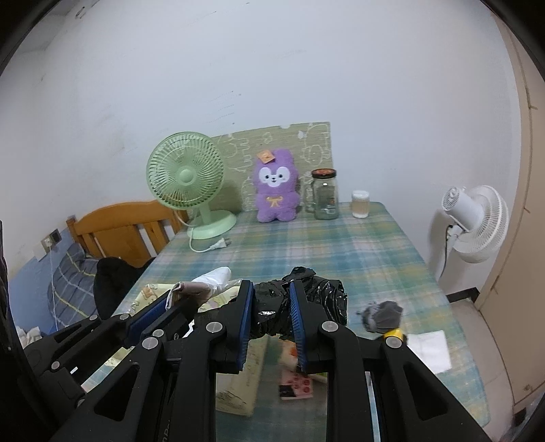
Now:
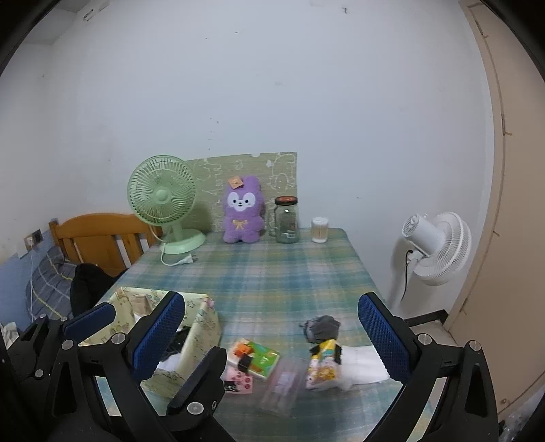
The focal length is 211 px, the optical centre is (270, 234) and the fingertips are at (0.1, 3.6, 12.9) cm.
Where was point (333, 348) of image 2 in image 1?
[401, 339]
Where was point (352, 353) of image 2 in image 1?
[416, 341]
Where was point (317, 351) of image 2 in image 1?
[383, 343]
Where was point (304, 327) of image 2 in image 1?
[363, 315]
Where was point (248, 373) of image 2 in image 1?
[307, 375]
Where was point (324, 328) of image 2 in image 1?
[389, 316]
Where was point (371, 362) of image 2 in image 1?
[436, 350]
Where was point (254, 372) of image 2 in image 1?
[314, 373]
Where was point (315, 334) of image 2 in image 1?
[377, 323]
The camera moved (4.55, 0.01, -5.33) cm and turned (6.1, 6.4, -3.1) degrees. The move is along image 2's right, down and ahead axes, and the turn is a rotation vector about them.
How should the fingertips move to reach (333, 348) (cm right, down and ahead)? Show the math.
Match in image 1: (401, 339)
Lens distortion: too large to triangulate
Depth ≈ 26.0 cm
Right of the camera ≈ 9.1 cm
Down from the camera ≈ 16.4 cm
From the fingertips = (right, down, depth) − fingertips = (9.1, 16.4, 26.0) − (0.1, 3.6, 12.9) = (9.0, 12.8, 13.1) cm
Between the fingers? no
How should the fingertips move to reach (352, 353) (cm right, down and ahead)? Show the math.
Match in image 1: (416, 341)
Lens distortion: too large to triangulate
Depth ≈ 26.8 cm
Right of the camera ≈ 12.6 cm
Down from the camera ≈ 18.3 cm
From the fingertips = (right, down, depth) − fingertips = (12.6, 18.3, 26.8) − (0.1, 3.6, 12.9) = (12.5, 14.7, 13.9) cm
Between the fingers? no
